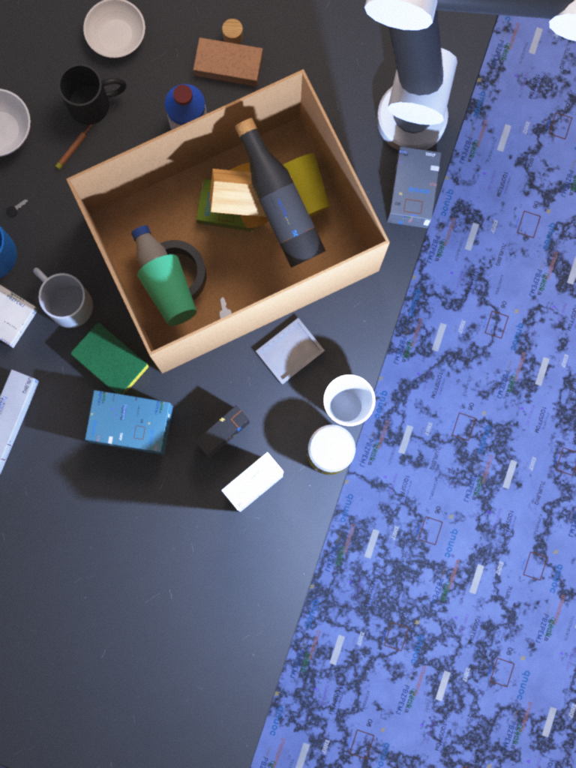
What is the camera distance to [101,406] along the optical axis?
2139 millimetres

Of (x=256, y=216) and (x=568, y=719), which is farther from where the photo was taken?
(x=568, y=719)

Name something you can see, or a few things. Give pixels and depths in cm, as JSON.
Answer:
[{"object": "cup", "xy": [349, 400], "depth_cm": 220.9}]

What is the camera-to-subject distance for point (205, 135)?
6.964ft

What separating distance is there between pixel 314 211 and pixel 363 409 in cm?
33.3

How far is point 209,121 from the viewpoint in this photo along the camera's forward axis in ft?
6.789

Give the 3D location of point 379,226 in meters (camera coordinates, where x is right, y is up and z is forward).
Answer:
(0.138, 0.238, 2.022)

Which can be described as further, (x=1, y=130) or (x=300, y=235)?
(x=1, y=130)

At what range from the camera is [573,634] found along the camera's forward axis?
290.6cm

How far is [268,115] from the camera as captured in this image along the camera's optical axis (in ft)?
7.137

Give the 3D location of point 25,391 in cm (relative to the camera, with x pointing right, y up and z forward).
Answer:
(-42.6, -1.3, 217.1)

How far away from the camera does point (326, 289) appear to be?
7.134 feet

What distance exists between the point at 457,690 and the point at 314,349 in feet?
3.398

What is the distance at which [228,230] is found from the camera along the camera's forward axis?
2.241 m

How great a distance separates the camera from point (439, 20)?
228.9cm

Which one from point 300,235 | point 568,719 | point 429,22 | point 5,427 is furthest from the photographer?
point 568,719

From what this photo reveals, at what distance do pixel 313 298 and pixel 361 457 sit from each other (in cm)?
81.9

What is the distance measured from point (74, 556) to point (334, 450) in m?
0.465
